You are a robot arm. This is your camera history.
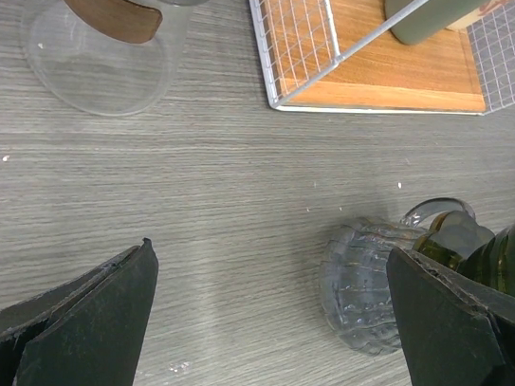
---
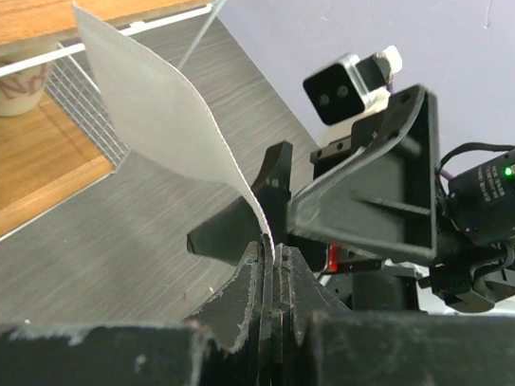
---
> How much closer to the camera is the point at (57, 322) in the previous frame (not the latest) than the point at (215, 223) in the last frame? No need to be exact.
6 in
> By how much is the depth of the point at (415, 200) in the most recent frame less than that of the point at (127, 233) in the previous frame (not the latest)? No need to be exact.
2 in
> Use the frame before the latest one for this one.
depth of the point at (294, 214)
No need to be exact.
About 13 in
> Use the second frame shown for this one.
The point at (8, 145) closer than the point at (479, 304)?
No
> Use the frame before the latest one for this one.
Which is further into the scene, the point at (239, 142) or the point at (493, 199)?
The point at (493, 199)
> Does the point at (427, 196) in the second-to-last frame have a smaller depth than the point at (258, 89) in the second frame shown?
Yes
